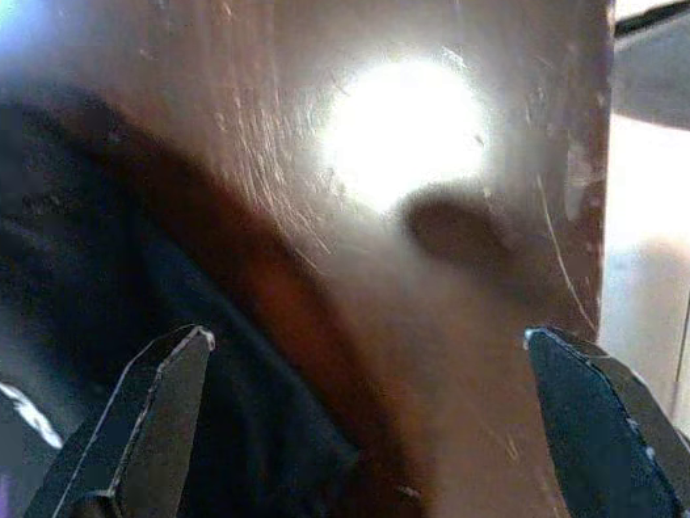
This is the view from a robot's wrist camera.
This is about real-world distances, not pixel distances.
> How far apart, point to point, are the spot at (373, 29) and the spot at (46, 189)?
10 cm.
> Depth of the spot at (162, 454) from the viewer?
8 cm.
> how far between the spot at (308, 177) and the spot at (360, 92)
3 cm.
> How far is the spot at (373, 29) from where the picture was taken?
13 cm.
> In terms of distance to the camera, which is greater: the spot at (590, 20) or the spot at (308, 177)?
The spot at (308, 177).
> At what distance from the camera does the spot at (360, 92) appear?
14 cm.
